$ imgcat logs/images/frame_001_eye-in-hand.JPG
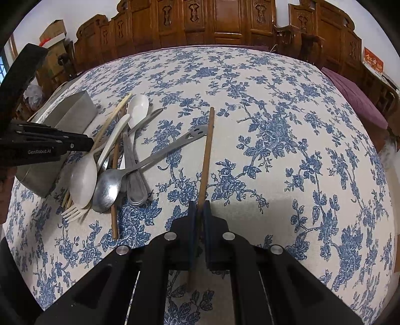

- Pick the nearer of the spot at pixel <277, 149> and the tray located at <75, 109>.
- The spot at pixel <277, 149>.
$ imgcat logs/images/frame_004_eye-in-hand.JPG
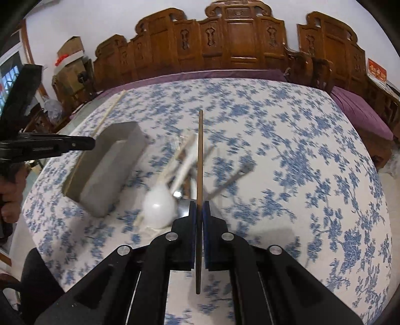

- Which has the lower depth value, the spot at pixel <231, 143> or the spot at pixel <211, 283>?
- The spot at pixel <211, 283>.
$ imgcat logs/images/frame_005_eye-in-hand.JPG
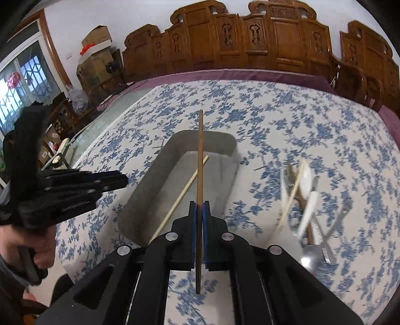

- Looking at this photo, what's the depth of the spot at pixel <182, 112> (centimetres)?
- Approx. 43.7 centimeters.
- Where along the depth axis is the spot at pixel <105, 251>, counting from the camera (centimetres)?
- Approx. 21.0 centimeters.
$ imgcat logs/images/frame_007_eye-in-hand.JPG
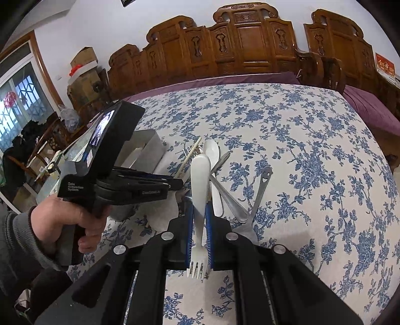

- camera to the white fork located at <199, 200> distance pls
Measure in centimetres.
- Approx. 11.2 centimeters.
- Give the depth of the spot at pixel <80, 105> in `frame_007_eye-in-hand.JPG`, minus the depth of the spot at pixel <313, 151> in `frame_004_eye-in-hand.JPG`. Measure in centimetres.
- 119.0 centimeters.
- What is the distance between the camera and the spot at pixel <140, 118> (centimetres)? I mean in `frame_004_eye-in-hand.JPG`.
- Approx. 42.7 centimeters.
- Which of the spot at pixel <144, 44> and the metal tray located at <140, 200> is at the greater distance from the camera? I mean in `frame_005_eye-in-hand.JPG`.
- The spot at pixel <144, 44>.
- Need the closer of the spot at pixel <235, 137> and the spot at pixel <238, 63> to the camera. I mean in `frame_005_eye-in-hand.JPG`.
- The spot at pixel <235, 137>.
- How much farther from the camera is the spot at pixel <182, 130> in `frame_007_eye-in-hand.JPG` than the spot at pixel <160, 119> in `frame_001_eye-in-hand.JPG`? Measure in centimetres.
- 19.6 centimeters.
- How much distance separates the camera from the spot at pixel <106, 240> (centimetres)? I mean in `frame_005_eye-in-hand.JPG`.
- Approx. 22.6 centimeters.
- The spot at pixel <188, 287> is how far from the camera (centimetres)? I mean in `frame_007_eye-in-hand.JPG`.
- Approx. 15.1 centimeters.
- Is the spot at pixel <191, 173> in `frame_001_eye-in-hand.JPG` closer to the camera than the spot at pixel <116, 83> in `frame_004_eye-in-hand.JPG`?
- Yep.
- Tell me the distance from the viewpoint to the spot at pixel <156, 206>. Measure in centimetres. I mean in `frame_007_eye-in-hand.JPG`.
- Approx. 25.2 centimeters.
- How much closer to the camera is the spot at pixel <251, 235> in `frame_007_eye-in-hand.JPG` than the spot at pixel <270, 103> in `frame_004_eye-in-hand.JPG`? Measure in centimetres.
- 19.0 centimeters.
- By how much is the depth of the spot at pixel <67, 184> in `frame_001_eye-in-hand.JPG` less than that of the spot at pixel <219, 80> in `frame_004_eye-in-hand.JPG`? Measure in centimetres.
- 37.3 centimeters.
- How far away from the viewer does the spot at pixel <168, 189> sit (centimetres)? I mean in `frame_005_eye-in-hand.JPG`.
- Approx. 26.8 centimeters.
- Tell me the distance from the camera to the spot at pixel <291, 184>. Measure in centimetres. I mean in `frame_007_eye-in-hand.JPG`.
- Approx. 20.9 centimeters.
